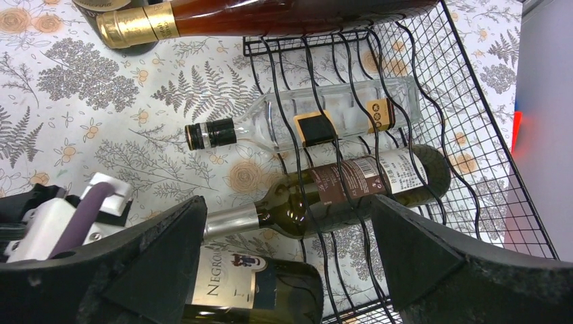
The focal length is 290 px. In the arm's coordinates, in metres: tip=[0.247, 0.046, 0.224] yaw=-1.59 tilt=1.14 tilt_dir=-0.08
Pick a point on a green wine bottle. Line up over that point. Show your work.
Green wine bottle: pixel (277, 212)
Spot straight below the gripper: (267, 222)
Offset right in the image: about 0.010 m
Offset up in the image: about 0.009 m
Image right, in the arm's axes = (cos(yaw), sin(yaw)) = (cos(-1.59), sin(-1.59)) = (-0.019, -1.000)
Image up, in the arm's axes = (-sin(yaw), cos(yaw)) = (1.000, -0.019)
Move = offset right * image right + offset up * image up = 0.010 * (-0.019, -1.000) + 0.009 * (1.000, -0.019) = (0.009, -0.010) m
Goal = tip + move = (0.247, 0.046) + (0.009, -0.010) = (0.256, 0.036) m
Distance to move = sqrt(0.009^2 + (-0.010)^2) = 0.013 m
Lined up to begin with (within 0.02 m)? 0.013 < 0.02, so yes
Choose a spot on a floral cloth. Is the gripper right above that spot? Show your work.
Floral cloth: pixel (98, 106)
Spot straight below the gripper: (267, 222)
Offset right in the image: about -0.215 m
Offset up in the image: about 0.147 m
Image right, in the arm's axes = (cos(yaw), sin(yaw)) = (cos(-1.59), sin(-1.59)) = (-0.019, -1.000)
Image up, in the arm's axes = (-sin(yaw), cos(yaw)) = (1.000, -0.019)
Move = offset right * image right + offset up * image up = -0.215 * (-0.019, -1.000) + 0.147 * (1.000, -0.019) = (0.151, 0.212) m
Goal = tip + move = (0.247, 0.046) + (0.151, 0.212) = (0.398, 0.258) m
Distance to move = sqrt(0.151^2 + 0.212^2) = 0.260 m
Lined up (within 0.02 m)? 0.260 >= 0.02, so no
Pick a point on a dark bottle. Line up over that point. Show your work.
Dark bottle: pixel (180, 18)
Spot straight below the gripper: (267, 222)
Offset right in the image: about -0.084 m
Offset up in the image: about 0.167 m
Image right, in the arm's axes = (cos(yaw), sin(yaw)) = (cos(-1.59), sin(-1.59)) = (-0.019, -1.000)
Image up, in the arm's axes = (-sin(yaw), cos(yaw)) = (1.000, -0.019)
Move = offset right * image right + offset up * image up = -0.084 * (-0.019, -1.000) + 0.167 * (1.000, -0.019) = (0.169, 0.081) m
Goal = tip + move = (0.247, 0.046) + (0.169, 0.081) = (0.416, 0.127) m
Distance to move = sqrt(0.169^2 + 0.081^2) = 0.187 m
Lined up to begin with (within 0.02 m)? 0.187 >= 0.02, so no
